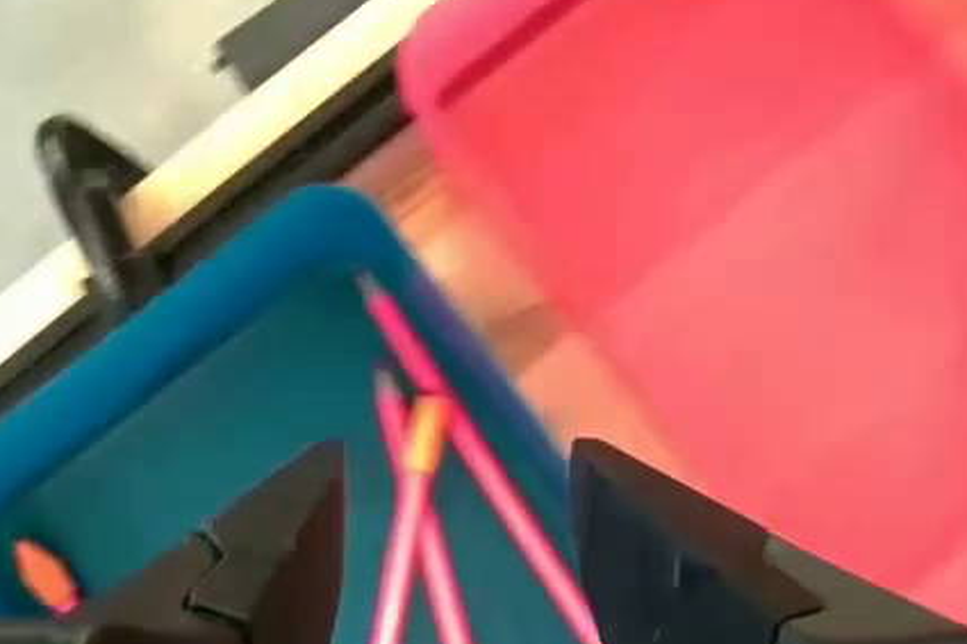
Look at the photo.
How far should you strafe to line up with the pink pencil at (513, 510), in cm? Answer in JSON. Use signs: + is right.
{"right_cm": 2.7}
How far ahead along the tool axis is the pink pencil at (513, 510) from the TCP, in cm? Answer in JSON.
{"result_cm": 12.4}
